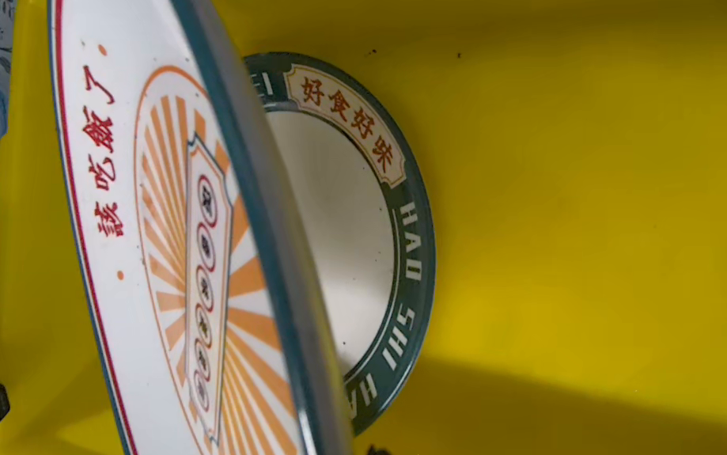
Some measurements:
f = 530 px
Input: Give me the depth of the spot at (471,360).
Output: 261 mm
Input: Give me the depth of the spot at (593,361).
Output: 238 mm
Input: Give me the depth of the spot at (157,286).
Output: 201 mm
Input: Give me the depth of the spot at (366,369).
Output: 266 mm
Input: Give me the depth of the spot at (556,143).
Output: 241 mm
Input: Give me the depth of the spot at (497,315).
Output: 255 mm
